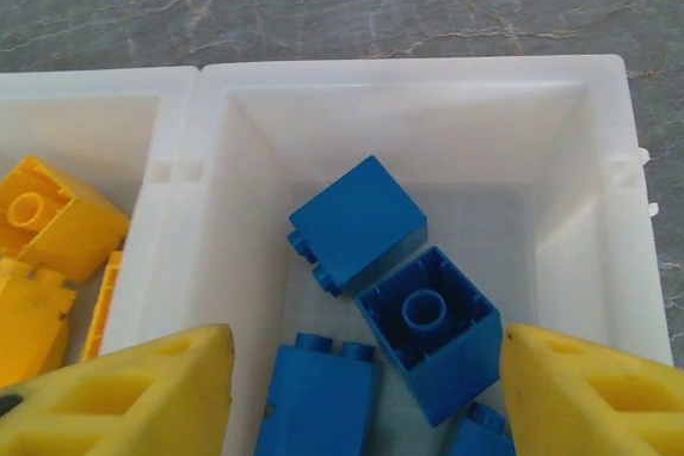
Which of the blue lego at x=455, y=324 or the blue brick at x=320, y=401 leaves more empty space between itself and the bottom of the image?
the blue lego
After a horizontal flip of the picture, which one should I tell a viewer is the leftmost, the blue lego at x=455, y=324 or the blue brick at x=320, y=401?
the blue lego
